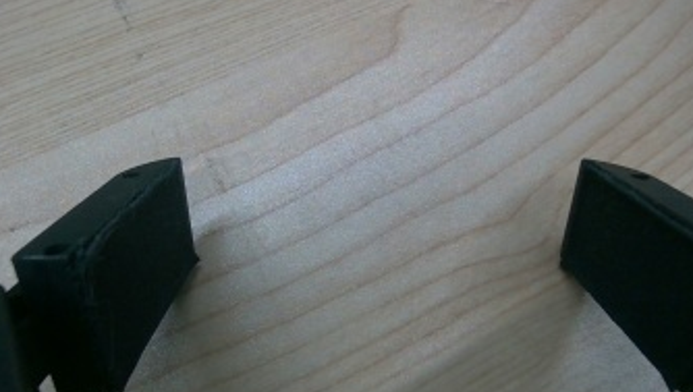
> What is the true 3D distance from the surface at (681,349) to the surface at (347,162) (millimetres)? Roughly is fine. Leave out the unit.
76
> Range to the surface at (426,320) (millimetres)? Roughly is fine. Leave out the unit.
99
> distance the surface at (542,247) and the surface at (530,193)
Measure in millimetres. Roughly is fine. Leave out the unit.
14
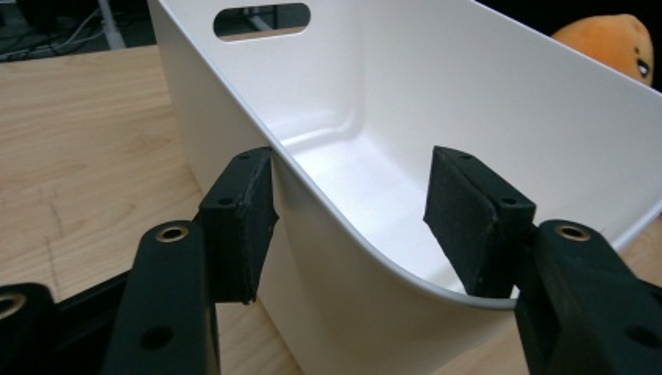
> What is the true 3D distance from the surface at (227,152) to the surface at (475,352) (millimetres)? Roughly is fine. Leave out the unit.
188
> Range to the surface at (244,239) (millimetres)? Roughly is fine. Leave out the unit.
76
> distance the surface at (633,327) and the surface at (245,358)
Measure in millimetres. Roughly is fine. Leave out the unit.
187
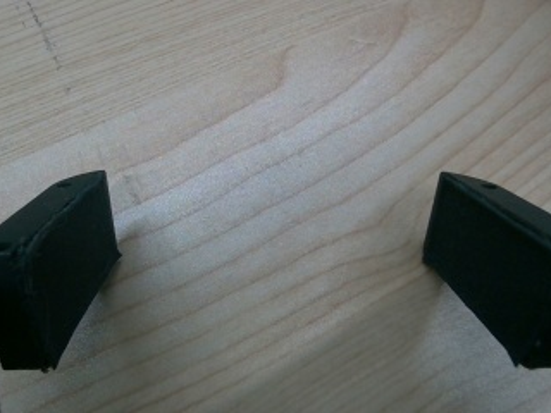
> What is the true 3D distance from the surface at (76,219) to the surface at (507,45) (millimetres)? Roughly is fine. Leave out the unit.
155
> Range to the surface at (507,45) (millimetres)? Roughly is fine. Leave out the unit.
142
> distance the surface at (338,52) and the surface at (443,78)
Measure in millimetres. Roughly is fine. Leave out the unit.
37
